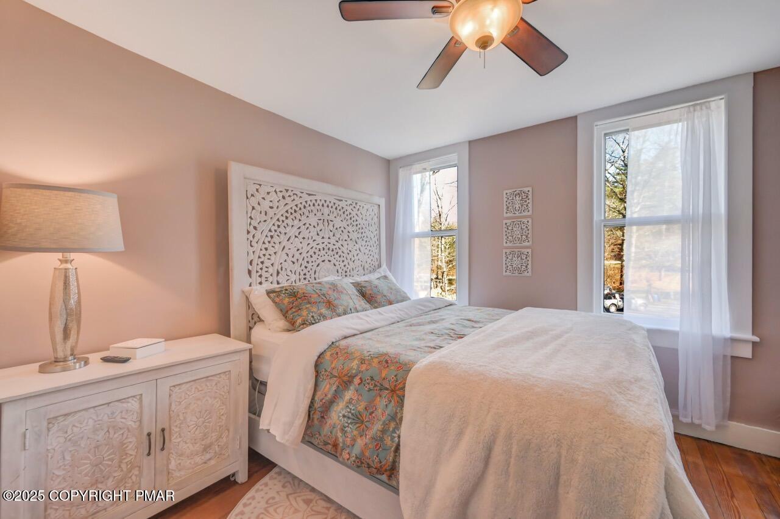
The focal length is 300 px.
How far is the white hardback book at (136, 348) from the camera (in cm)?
146.4
